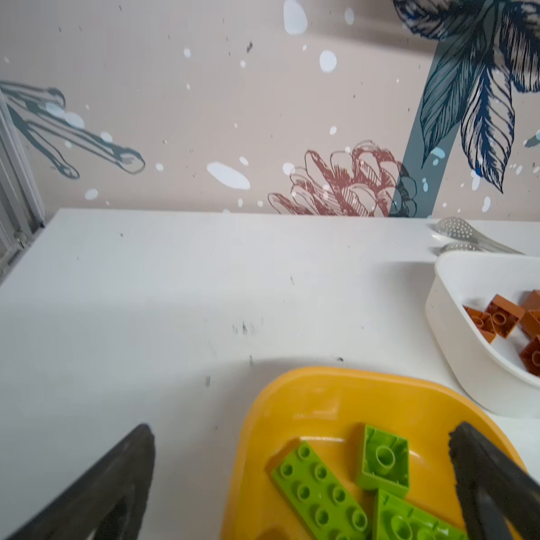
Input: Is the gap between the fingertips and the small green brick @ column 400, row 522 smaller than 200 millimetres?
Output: yep
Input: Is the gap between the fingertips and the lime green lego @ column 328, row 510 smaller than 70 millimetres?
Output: nope
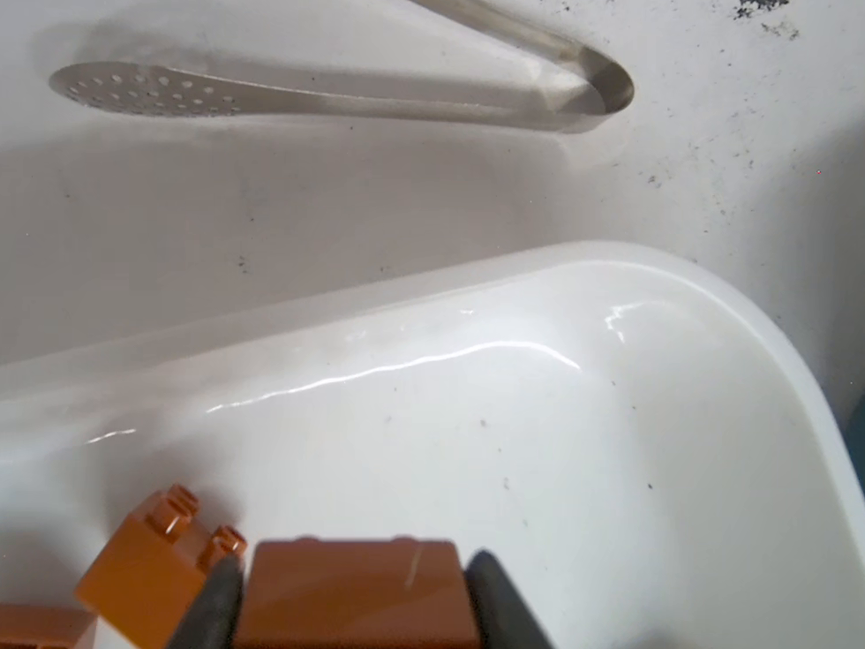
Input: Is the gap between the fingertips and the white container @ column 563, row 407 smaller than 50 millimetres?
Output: nope
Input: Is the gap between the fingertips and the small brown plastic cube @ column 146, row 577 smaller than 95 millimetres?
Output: yep
